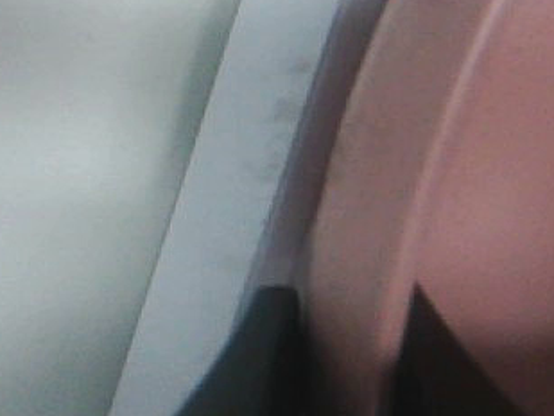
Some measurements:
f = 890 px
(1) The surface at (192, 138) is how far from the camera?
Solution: approx. 17.8 cm
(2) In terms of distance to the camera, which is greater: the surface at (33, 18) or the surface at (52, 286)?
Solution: the surface at (52, 286)
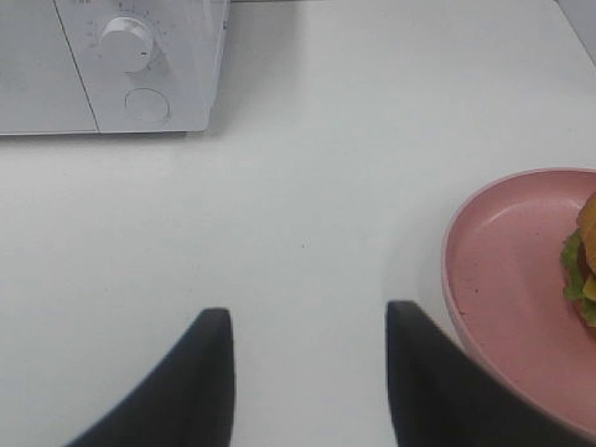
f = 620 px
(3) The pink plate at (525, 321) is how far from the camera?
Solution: approx. 40.0 cm
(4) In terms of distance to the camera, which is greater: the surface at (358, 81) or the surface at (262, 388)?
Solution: the surface at (358, 81)
